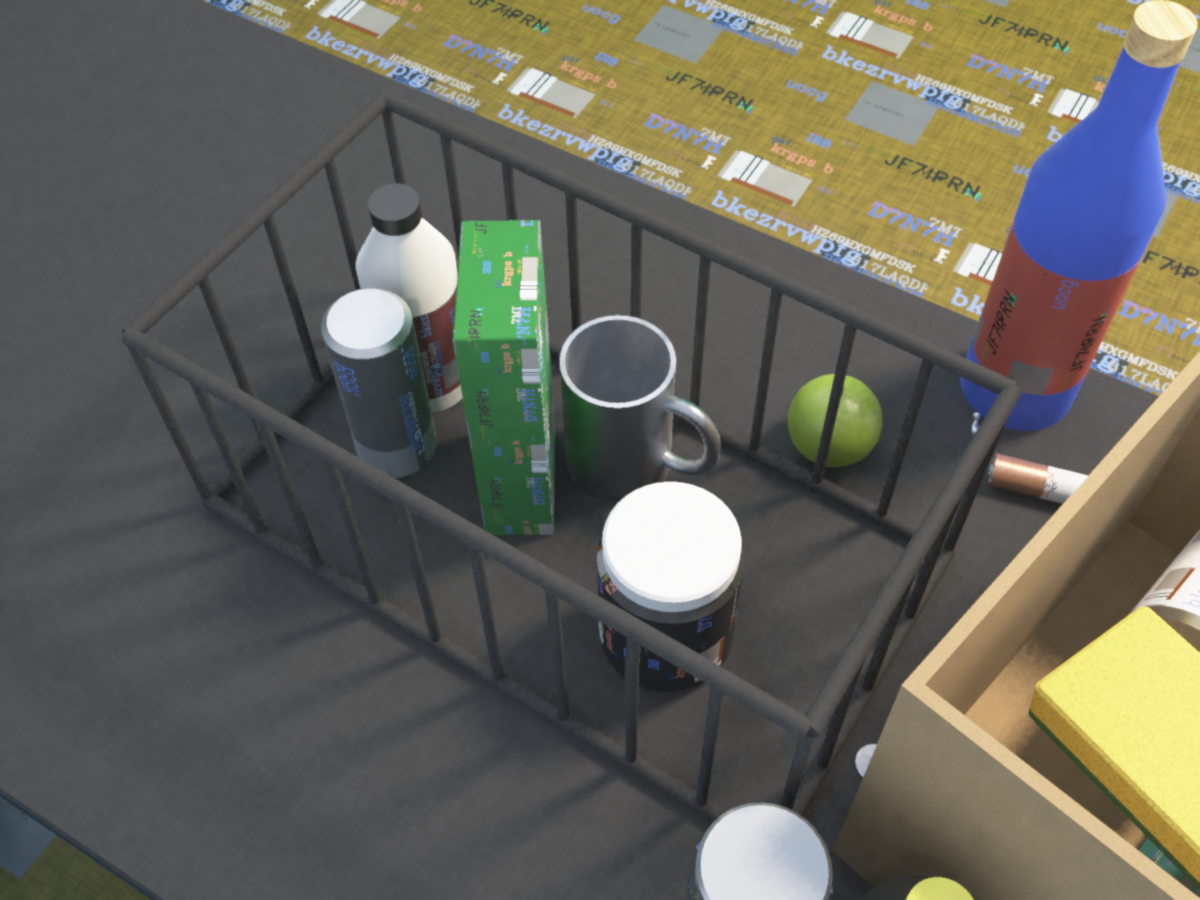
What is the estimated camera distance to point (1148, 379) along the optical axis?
1.759 meters

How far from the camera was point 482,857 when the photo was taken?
2.412 feet

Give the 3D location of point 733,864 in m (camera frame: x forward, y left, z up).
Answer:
(0.595, -0.059, -0.185)

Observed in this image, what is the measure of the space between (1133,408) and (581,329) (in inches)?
15.09

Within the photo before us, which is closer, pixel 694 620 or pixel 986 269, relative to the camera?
pixel 694 620

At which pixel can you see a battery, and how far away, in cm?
(1033,478), 84.6 cm

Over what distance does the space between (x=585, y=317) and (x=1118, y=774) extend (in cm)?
48.7

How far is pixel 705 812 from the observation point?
0.738 m

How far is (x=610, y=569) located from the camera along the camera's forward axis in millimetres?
708

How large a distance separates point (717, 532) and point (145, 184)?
1.887 feet

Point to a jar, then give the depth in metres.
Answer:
(671, 577), 0.702 metres

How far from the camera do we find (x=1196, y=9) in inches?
85.73

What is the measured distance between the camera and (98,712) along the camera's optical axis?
30.96 inches

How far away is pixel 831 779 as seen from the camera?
75.7cm

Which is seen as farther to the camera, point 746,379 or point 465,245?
point 746,379

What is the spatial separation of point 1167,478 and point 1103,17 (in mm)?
1622

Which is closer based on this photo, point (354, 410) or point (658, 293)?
point (354, 410)

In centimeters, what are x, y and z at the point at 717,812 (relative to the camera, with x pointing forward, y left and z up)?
(73.6, -6.5, -20.0)

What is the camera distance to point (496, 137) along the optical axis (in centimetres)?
105.4
